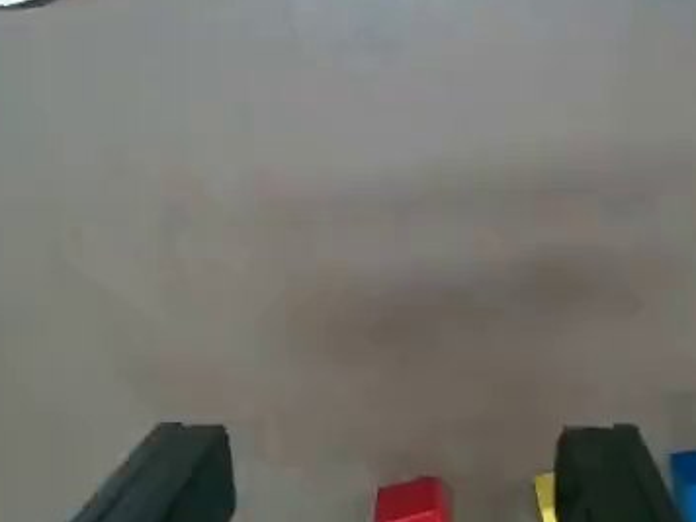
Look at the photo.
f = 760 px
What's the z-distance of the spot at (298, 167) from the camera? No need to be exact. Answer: Somewhere near 56 cm.
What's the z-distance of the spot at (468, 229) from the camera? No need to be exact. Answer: Somewhere near 56 cm.
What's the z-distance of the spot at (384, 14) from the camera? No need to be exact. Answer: Somewhere near 52 cm.
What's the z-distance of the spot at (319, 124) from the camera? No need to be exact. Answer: Somewhere near 55 cm.
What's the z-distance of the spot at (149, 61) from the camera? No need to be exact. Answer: Somewhere near 55 cm.
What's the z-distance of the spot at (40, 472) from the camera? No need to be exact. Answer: Somewhere near 65 cm.
